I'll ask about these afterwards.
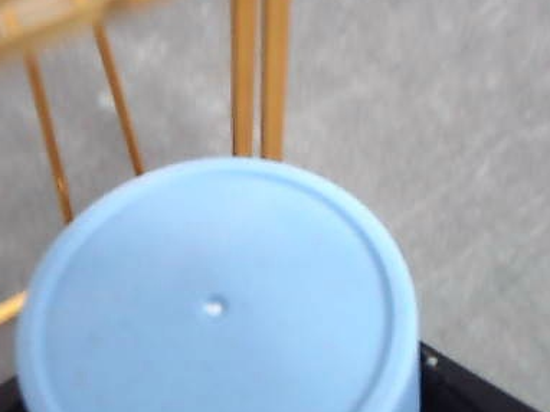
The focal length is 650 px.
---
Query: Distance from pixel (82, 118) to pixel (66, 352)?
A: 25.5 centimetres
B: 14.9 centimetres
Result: A
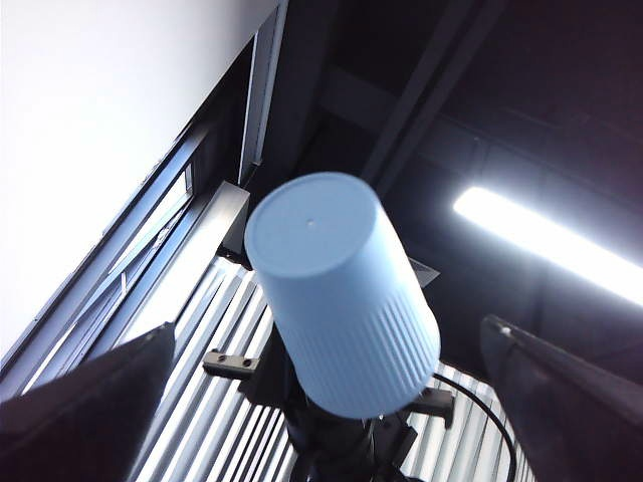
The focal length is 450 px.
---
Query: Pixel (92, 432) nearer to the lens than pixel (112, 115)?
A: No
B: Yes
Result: B
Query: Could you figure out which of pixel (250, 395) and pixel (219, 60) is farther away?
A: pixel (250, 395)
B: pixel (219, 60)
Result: B
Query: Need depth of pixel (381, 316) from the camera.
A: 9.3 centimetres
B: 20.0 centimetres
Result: B
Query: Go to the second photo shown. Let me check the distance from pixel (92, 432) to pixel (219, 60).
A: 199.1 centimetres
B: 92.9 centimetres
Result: A
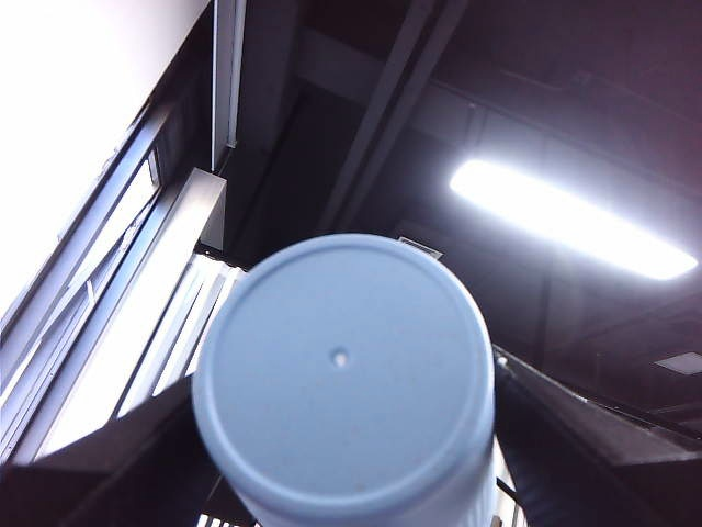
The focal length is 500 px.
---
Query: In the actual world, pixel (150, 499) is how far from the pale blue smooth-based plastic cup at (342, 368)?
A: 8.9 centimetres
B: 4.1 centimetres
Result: B
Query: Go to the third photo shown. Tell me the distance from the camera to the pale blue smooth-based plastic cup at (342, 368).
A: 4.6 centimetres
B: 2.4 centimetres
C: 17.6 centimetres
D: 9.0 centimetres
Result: D
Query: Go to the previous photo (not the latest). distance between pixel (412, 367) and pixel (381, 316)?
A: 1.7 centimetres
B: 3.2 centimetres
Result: B
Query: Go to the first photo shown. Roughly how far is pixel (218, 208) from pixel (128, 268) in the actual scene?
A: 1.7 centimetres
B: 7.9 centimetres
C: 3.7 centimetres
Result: A
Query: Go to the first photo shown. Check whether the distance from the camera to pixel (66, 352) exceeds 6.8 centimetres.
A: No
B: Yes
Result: B
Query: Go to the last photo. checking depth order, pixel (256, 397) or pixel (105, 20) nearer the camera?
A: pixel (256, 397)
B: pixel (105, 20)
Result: A
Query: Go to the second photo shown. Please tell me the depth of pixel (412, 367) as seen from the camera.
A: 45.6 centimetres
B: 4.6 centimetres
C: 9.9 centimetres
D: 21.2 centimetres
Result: D
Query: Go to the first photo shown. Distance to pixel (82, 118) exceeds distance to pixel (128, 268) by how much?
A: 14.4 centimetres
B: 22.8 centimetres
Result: B
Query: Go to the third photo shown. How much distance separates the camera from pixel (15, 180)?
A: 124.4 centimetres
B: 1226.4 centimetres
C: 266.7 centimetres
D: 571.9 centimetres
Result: A
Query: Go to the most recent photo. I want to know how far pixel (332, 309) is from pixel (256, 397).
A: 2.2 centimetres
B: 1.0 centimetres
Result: A
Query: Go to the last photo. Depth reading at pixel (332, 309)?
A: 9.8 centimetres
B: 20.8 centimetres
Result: A
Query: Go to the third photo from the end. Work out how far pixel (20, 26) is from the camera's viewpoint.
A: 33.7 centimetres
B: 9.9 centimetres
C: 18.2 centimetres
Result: B
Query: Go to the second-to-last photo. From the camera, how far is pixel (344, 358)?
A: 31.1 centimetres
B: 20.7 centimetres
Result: B
